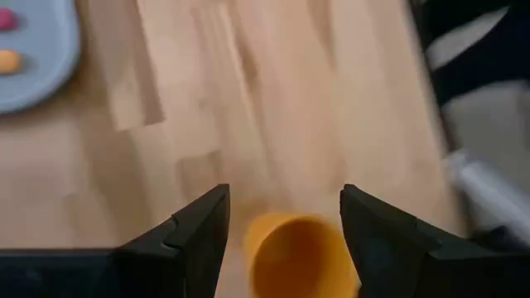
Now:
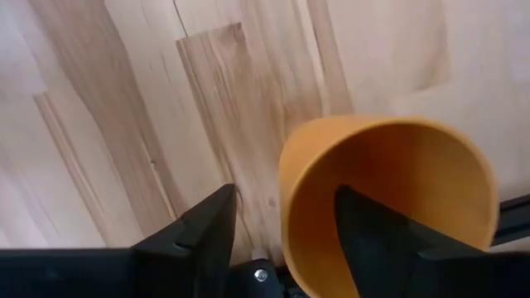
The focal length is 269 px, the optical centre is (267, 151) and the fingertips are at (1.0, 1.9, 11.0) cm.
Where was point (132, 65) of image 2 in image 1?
[145, 172]
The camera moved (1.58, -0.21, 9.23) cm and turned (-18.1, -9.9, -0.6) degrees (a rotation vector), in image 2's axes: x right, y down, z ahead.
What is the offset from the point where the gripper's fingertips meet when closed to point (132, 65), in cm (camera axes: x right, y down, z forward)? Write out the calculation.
In image 1: (145, 172)
Lens distortion: small
With the camera's turn undone = (145, 172) rotated by (18.1, 9.9, 0.6) degrees = (196, 86)
Shift in x = 196 - 132 = 64 px
Pixels from centre = 196 - 267 = -71 px
Depth = (focal length * move right - pixels from centre * move ahead) / shift = (269 * 1.58 - (-71) * 9.23) / 64 = (425.02 - (-655.33)) / 64 = 1080.35 / 64 = 16.9 cm
Right of the camera = (x - centre x) * depth / focal length = (132 - 267) * 16.9 / 269 = -8.5 cm
Down from the camera = (y - centre y) * depth / focal length = (65 - 151) * 16.9 / 269 = -5.4 cm
Offset = (right, down, depth) - fingertips = (-8.5, -5.4, 16.9) - (1.0, 1.9, 11.0) = (-9.5, -7.3, 5.9) cm
Between the fingers? no
